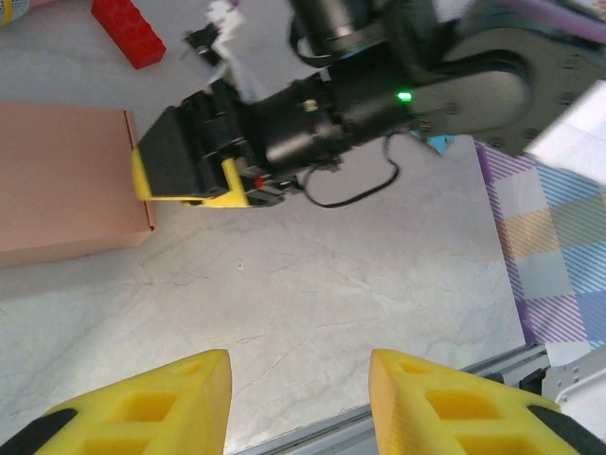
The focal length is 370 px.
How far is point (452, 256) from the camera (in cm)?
61.3
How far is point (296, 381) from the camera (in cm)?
37.5
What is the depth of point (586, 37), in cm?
16.8
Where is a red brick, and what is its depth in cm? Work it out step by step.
Pixel: (128, 30)
Opposite edges: (112, 41), (143, 17)
Span in pixels = √((143 − 112)² + (41 − 17)²) = 39 px
True span ≈ 3.6 cm
Depth = focal length × true span / span in pixels = 370 × 3.6 / 39 = 34.2 cm
